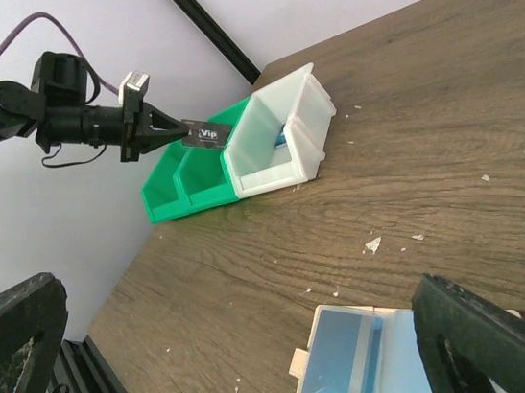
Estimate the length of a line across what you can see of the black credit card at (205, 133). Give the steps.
Real span ≈ 4.3 cm
Opposite edges: (204, 148), (207, 122)
Apparent span = √((207 - 204)² + (148 - 122)²) = 26 px
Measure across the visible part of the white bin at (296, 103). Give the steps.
Real span ≈ 17.9 cm
Opposite edges: (226, 165), (335, 108)
Apparent span = √((335 - 226)² + (165 - 108)²) = 123 px
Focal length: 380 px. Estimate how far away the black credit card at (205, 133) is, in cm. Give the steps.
Distance from the camera = focal length · real span / apparent span = 380 · 4.3 / 26 = 62.8 cm
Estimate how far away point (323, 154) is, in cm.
49.4
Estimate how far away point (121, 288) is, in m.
0.677
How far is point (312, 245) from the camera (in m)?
0.410
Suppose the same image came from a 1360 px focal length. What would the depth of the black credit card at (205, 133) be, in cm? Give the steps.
Distance from the camera = focal length · real span / apparent span = 1360 · 4.3 / 26 = 224.9 cm
